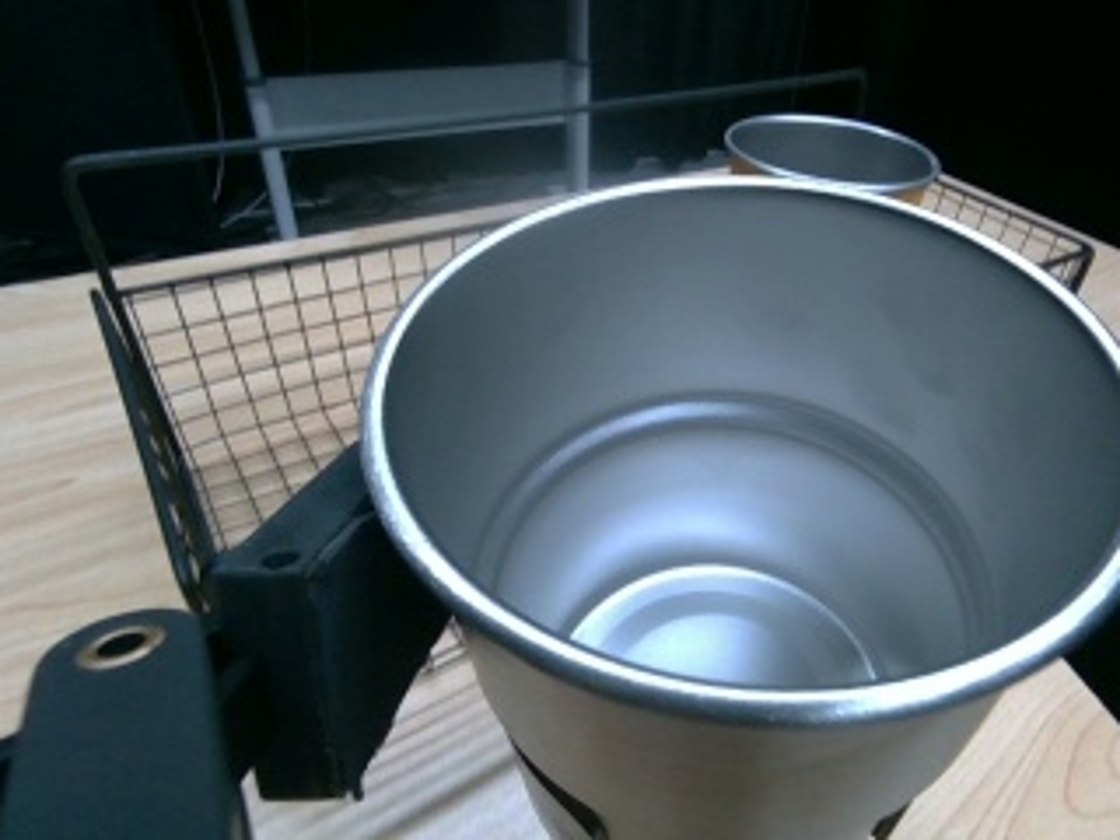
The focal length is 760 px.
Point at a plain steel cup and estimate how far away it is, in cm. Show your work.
Location: (803, 148)
Opposite edges: (726, 135), (940, 170)
Span in the image = √((940 - 726)² + (170 - 135)²) = 217 px
True span ≈ 8.7 cm
Depth = focal length · true span / span in the image = 760 · 8.7 / 217 = 30.5 cm
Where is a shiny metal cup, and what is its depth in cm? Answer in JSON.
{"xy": [764, 456], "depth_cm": 11.8}
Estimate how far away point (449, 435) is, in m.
0.09
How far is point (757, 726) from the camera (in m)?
0.05
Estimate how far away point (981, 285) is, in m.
0.09
